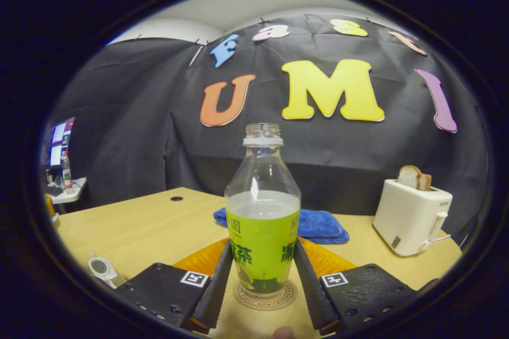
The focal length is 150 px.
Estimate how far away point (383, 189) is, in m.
0.329
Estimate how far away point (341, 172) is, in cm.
43.1
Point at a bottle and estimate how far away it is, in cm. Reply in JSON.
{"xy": [261, 192], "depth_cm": 9.6}
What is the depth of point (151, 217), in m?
0.362
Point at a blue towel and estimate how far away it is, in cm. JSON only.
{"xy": [319, 227], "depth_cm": 33.0}
